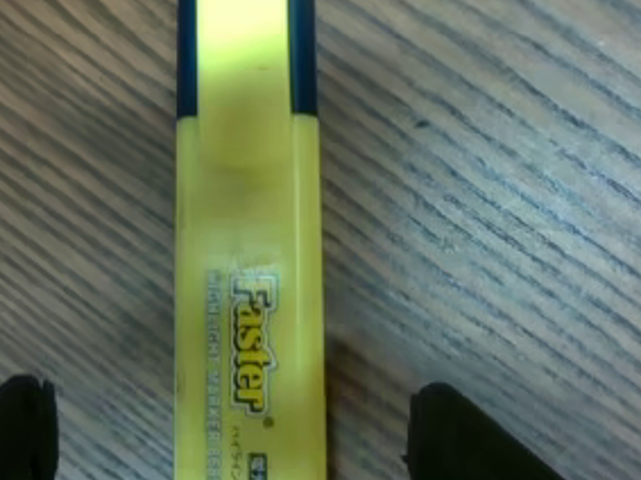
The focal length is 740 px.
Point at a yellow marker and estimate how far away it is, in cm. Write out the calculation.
Location: (248, 175)
Opposite edges: (177, 240), (320, 240)
Size in the image = 320 − 177 = 143 px
True size ≈ 2.3 cm
Depth = focal length × true size ÷ size in the image = 740 × 2.3 ÷ 143 = 11.9 cm
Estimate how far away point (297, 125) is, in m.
0.119
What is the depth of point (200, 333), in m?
0.116
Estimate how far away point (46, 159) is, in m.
0.141
